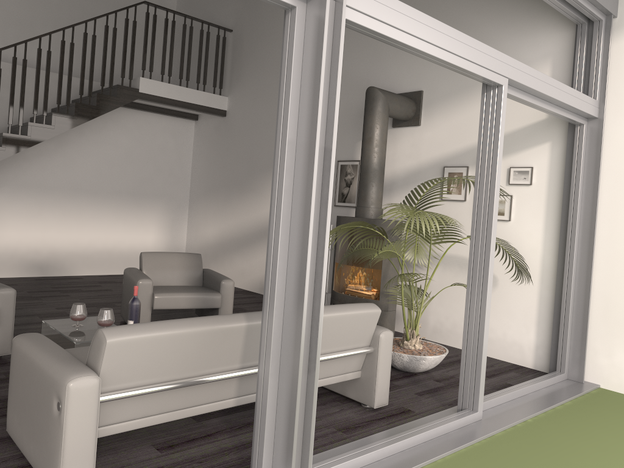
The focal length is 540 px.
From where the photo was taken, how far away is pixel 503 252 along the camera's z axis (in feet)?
16.1

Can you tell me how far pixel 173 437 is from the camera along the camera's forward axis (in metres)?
2.92

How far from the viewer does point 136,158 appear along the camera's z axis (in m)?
8.83

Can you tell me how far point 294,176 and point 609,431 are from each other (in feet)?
9.10

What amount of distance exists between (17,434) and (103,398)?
0.64 metres

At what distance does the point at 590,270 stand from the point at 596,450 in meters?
1.70

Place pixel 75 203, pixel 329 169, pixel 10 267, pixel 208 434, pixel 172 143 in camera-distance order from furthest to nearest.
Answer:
pixel 172 143
pixel 75 203
pixel 10 267
pixel 208 434
pixel 329 169

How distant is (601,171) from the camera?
4531mm

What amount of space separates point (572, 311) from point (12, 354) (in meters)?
4.13

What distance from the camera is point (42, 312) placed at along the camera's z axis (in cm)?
563

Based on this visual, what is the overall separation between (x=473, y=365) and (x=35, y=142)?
6005 mm

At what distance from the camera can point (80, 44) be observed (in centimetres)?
909

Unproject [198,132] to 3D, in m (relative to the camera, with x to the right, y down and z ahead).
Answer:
(-1.97, -1.40, 9.39)

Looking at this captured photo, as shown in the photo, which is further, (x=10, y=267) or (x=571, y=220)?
(x=10, y=267)

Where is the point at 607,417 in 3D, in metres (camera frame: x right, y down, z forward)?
(2.06, 1.42, 3.76)

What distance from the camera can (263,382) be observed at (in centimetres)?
239

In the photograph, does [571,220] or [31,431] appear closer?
[31,431]

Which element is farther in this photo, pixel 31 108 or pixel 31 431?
pixel 31 108

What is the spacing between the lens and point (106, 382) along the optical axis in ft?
7.71

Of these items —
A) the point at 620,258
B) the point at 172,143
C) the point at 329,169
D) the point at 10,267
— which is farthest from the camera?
the point at 172,143

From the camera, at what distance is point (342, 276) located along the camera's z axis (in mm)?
6051

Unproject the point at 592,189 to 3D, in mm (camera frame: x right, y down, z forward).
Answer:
(2327, -199, 4488)

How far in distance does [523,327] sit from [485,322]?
176 centimetres
